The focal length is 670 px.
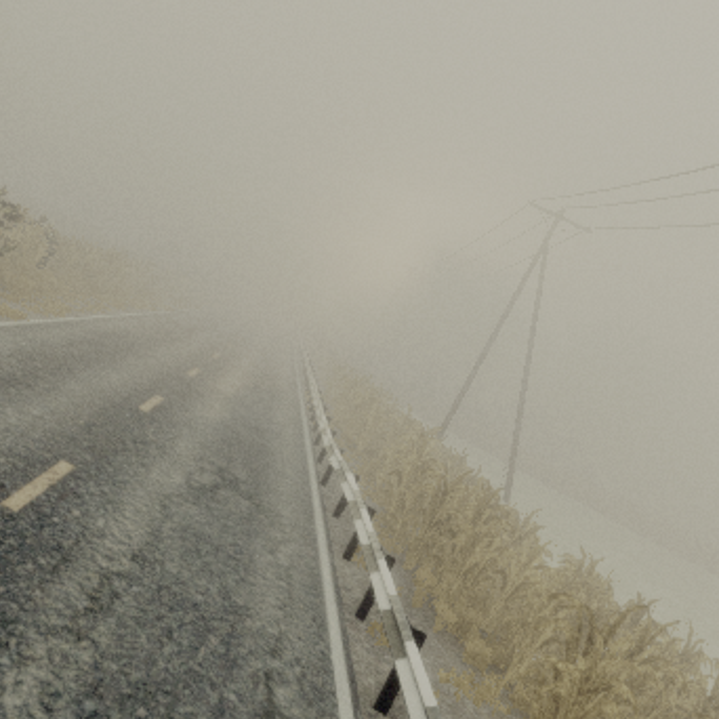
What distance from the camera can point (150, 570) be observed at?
6530mm

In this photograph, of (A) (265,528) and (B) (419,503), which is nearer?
(A) (265,528)

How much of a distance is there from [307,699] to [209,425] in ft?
26.2

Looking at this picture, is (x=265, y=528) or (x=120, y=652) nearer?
(x=120, y=652)

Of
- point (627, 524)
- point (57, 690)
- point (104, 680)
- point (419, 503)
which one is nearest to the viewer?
point (57, 690)

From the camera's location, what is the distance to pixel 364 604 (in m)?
8.88

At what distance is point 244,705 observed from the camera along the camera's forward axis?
5.44m

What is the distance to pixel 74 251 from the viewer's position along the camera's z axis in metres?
25.3

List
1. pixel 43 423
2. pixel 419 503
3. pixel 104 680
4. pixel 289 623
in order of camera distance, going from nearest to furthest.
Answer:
pixel 104 680 < pixel 289 623 < pixel 43 423 < pixel 419 503

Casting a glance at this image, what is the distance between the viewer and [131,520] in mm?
7350

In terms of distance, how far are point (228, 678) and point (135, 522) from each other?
2361mm

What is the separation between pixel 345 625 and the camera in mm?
8395

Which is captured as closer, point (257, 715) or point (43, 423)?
point (257, 715)

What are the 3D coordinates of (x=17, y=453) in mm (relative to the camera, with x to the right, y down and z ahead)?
(-3950, 1079, 7375)

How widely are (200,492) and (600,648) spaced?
205 inches

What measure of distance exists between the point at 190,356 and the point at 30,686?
17313 millimetres

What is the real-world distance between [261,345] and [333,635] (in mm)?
32234

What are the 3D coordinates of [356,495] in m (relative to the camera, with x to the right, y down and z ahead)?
(-0.13, 2.17, 11.06)

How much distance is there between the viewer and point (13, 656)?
14.4 feet

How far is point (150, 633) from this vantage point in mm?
5554

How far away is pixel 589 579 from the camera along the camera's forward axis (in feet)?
40.0
